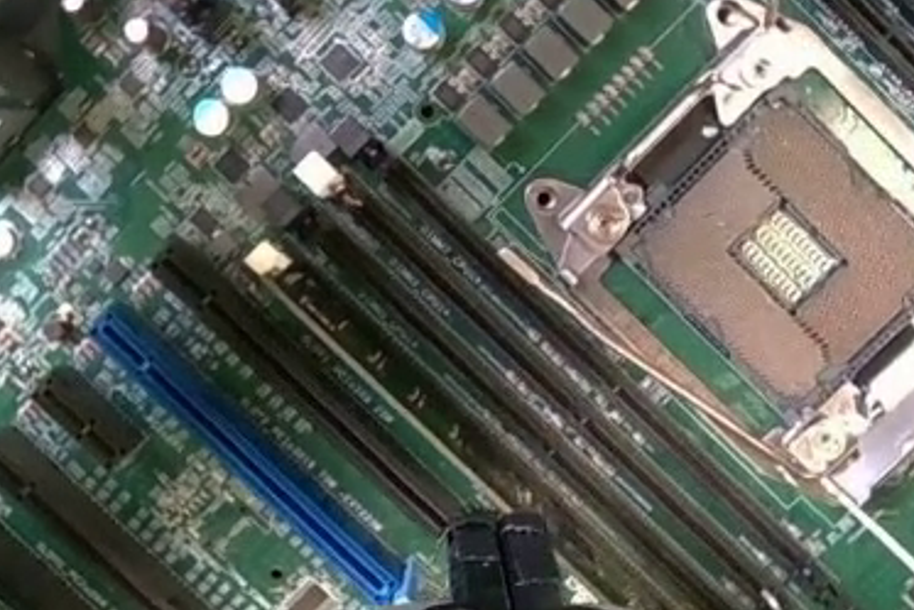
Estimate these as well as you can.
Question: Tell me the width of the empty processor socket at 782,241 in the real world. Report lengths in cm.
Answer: 5.7 centimetres.

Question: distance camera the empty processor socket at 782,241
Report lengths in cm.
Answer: 21.2 centimetres.

